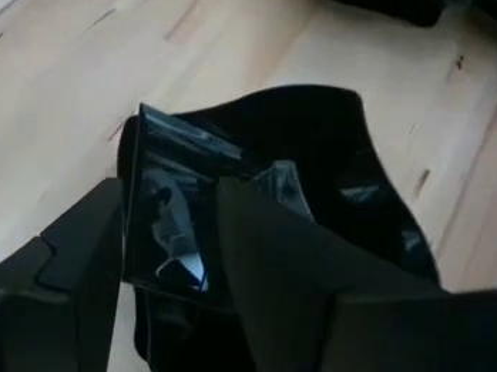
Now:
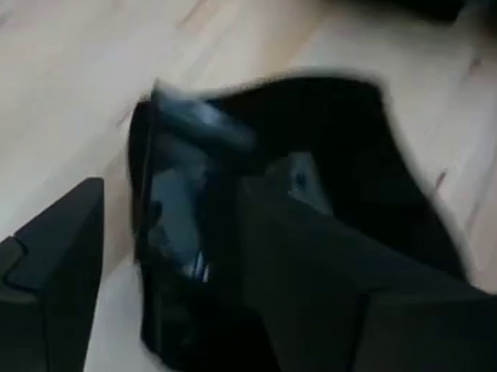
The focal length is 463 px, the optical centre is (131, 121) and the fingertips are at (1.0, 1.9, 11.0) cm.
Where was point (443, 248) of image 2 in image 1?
[417, 253]
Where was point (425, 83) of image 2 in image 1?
[408, 85]
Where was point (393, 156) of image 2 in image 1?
[372, 160]
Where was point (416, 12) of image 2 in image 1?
[399, 14]
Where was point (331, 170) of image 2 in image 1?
[311, 176]
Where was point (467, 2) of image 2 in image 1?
[449, 1]
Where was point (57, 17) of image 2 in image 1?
[50, 33]
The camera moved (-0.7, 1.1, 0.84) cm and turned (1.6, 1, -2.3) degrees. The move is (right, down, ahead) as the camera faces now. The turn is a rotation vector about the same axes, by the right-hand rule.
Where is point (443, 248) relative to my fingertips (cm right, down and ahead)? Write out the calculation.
In image 1: (417, 253)
Lens distortion: small
Without the rotation = (417, 253) rotated by (-1.6, -1, 2.3) degrees = (403, 277)
Shift in x = 403 - 443 = -40 px
Pixels from centre = 403 - 131 = 272 px
Depth = (focal length * move right - pixels from centre * move ahead) / shift = (463 * (-0.7) - 272 * 0.84) / (-40) = (-324.1 - 228.48) / (-40) = -552.58 / (-40) = 13.8 cm
Right of the camera = (x - centre x) * depth / focal length = (443 - 131) * 13.8 / 463 = 9.3 cm
Down from the camera = (y - centre y) * depth / focal length = (248 - 121) * 13.8 / 463 = 3.8 cm
Offset = (right, down, depth) - fingertips = (9.3, 3.8, 13.8) - (1.0, 1.9, 11.0) = (8.3, 1.9, 2.8) cm
Is that point where the fingertips would close? no
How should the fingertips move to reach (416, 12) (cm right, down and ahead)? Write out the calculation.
In image 1: (399, 14)
Lens distortion: small
Without the rotation = (399, 14) rotated by (-1.6, -1, 2.3) degrees = (391, 39)
Shift in y = 39 - 12 = 27 px
Pixels from centre = 39 - 121 = -82 px
Depth = (focal length * move down - pixels from centre * move ahead) / shift = (463 * 1.1 - (-82) * 0.84) / 27 = (509.3 - (-68.88)) / 27 = 578.18 / 27 = 21.4 cm
Right of the camera = (x - centre x) * depth / focal length = (416 - 131) * 21.4 / 463 = 13.2 cm
Down from the camera = (y - centre y) * depth / focal length = (12 - 121) * 21.4 / 463 = -5.0 cm
Offset = (right, down, depth) - fingertips = (13.2, -5.0, 21.4) - (1.0, 1.9, 11.0) = (12.2, -6.9, 10.4) cm
Is that point where the fingertips would close? no
